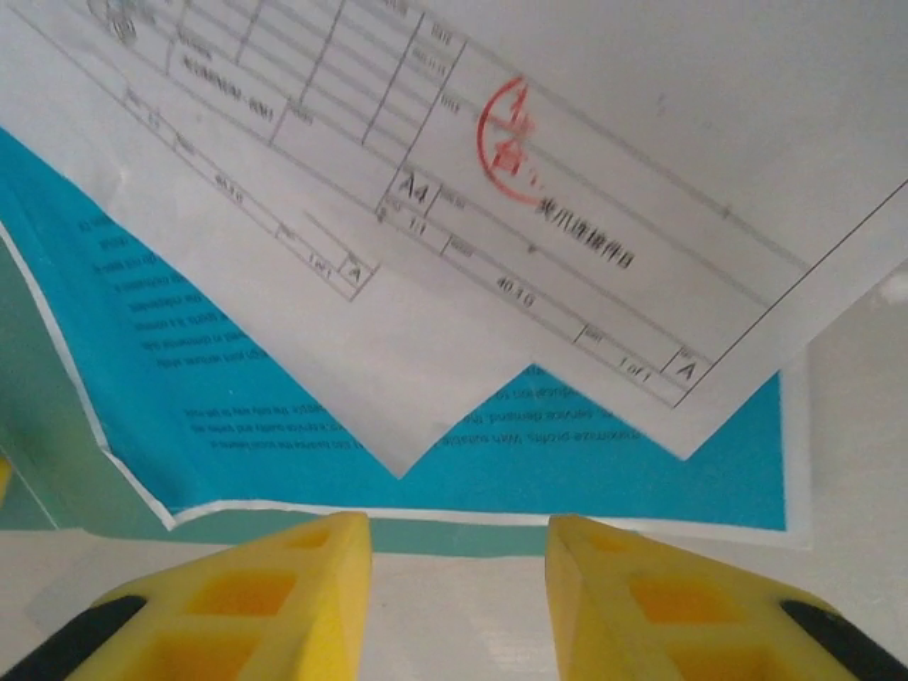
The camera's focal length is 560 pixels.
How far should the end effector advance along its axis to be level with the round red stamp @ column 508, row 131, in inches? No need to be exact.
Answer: 2 in
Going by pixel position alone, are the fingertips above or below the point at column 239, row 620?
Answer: above
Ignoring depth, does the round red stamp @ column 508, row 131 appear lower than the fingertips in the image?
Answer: no
